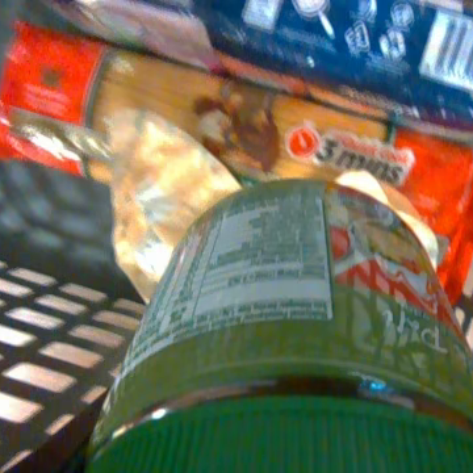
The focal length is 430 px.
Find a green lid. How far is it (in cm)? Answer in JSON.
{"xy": [260, 434], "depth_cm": 5.3}
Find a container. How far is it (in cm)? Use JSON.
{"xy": [296, 363], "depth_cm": 5.7}
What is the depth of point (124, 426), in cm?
6.1
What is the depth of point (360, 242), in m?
0.08
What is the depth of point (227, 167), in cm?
26.2
